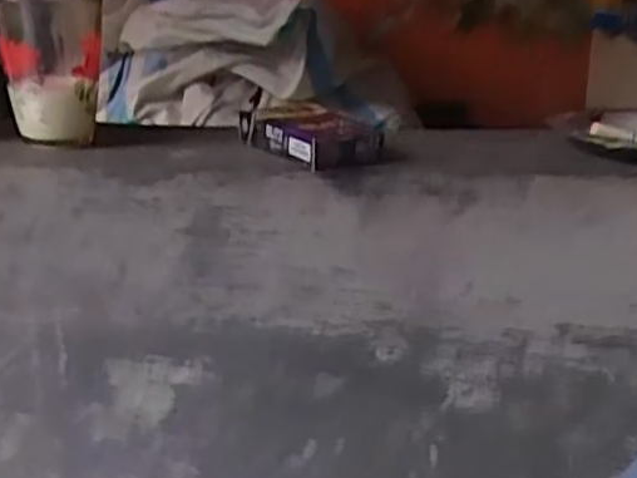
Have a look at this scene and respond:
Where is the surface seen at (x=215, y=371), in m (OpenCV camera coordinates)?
(-0.069, 0.089, 0.580)

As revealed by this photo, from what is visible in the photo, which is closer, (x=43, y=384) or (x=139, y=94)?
(x=43, y=384)

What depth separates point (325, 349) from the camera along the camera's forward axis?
0.57m

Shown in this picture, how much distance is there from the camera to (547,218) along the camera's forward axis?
533 mm

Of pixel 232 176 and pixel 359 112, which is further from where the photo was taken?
pixel 359 112

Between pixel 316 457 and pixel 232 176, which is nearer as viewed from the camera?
pixel 232 176

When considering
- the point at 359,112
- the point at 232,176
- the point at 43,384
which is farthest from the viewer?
the point at 359,112

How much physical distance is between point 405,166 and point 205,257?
0.14 m

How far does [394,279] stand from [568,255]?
0.359ft

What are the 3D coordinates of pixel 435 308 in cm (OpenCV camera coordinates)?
(7.6, 4.5, 55.9)

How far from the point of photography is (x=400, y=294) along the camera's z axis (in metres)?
0.56

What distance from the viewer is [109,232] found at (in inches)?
21.53

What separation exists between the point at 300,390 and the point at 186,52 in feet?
4.64

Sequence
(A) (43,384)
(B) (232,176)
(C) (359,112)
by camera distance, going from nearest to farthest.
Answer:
(B) (232,176)
(A) (43,384)
(C) (359,112)

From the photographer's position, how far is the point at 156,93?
1735 millimetres

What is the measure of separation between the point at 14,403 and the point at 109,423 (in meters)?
0.07

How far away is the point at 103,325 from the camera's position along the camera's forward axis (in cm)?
57.0

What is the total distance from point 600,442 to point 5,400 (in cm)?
41.1

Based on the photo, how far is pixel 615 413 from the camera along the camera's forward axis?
585 mm

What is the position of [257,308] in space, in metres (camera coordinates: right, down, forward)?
(-0.039, 0.045, 0.562)

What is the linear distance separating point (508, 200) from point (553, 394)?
14.4cm

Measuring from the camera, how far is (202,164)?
539mm

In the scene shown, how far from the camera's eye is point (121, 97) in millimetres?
1706
